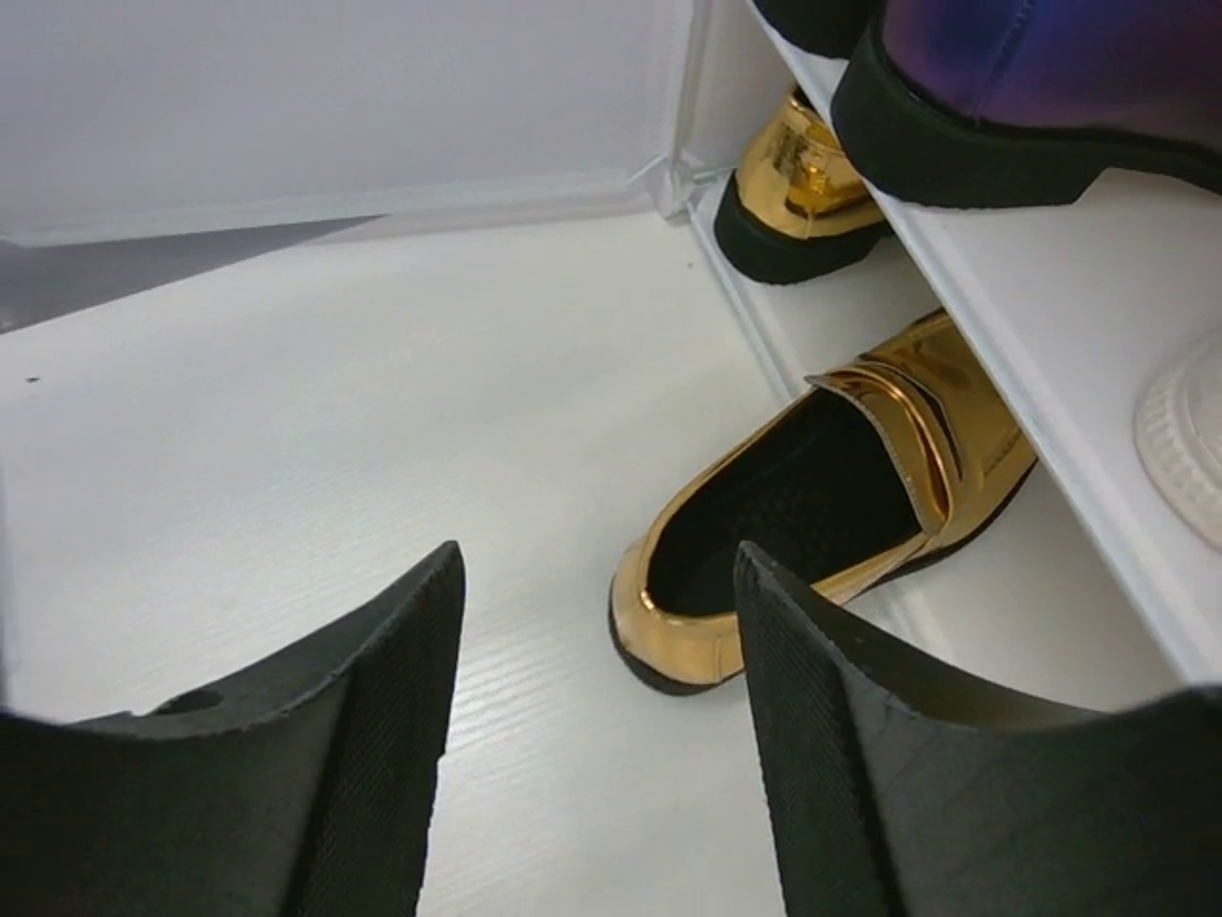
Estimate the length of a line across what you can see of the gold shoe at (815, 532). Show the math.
True span ~ 7.4 cm
Edge pixels: (758, 431), (851, 596)
Span in pixels = sqrt((851 - 758)**2 + (596 - 431)**2) = 189 px
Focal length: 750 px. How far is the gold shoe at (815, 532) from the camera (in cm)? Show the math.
Distance from the camera = focal length * true span / span in pixels = 750 * 7.4 / 189 = 29.4 cm
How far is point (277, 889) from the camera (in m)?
0.07
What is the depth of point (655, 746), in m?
0.33
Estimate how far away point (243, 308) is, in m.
0.42
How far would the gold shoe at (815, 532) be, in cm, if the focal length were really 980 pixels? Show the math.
Distance from the camera = focal length * true span / span in pixels = 980 * 7.4 / 189 = 38.4 cm
